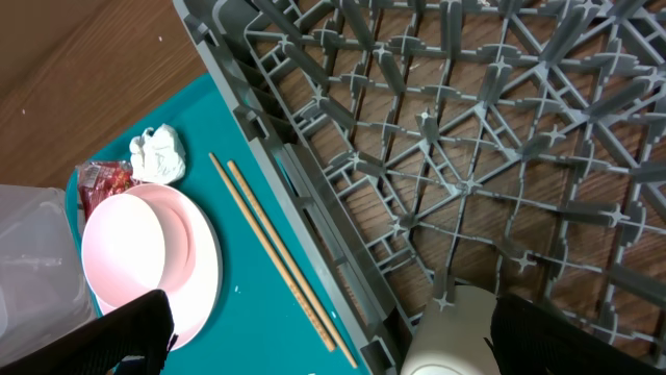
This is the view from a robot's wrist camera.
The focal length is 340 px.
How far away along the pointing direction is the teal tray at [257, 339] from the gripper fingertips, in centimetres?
The axial distance from the jaws to the teal tray at [257, 339] is 18.1cm.

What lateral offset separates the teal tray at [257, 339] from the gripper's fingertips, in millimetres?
I need to move sideways to line up with the teal tray at [257, 339], and the move is 77mm left.

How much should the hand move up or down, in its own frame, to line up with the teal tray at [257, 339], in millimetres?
The TCP, moving up or down in the gripper's own frame to center on the teal tray at [257, 339], needs to go 219mm down.

